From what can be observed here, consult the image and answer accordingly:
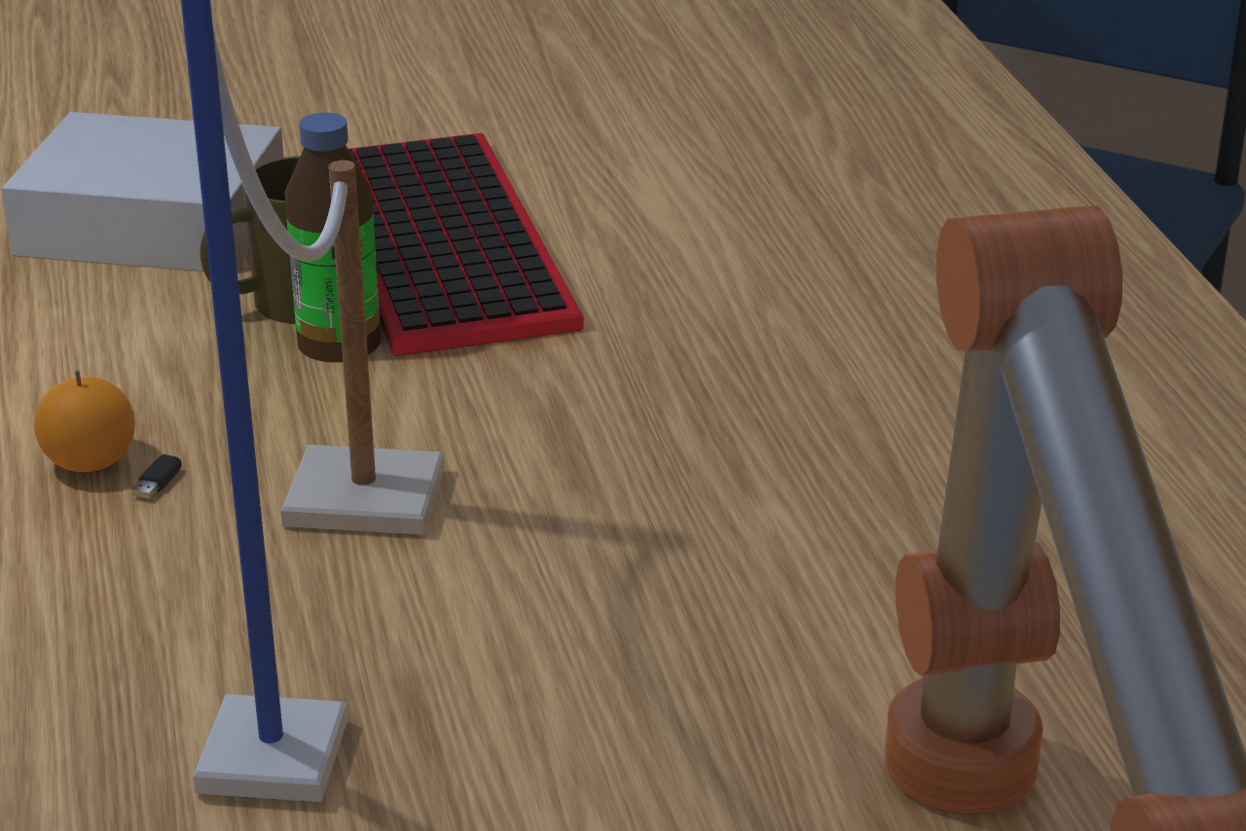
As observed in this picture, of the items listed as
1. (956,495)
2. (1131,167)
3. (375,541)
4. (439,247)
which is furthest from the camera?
(1131,167)

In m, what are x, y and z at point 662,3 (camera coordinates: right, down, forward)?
(0.035, -0.367, 2.064)

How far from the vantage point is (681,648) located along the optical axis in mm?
1265

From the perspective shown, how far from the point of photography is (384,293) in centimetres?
157.8

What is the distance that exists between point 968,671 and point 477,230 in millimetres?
650

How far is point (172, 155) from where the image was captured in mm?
1670

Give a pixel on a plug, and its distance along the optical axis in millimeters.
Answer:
(157, 476), 1393 millimeters

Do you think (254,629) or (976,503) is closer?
(976,503)

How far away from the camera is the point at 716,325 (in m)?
1.569

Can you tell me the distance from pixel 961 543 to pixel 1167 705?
0.206m

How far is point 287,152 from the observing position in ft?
5.910

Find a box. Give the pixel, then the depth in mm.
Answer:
(122, 192), 1619 mm

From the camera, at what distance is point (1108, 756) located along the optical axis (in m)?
1.188

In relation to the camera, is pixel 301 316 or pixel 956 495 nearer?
pixel 956 495

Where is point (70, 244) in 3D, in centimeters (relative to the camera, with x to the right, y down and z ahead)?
(-39.1, -12.1, 164.1)

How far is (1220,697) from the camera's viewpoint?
0.894 meters

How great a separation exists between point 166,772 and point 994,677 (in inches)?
16.47

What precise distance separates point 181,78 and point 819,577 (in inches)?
33.62

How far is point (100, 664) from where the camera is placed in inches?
49.33
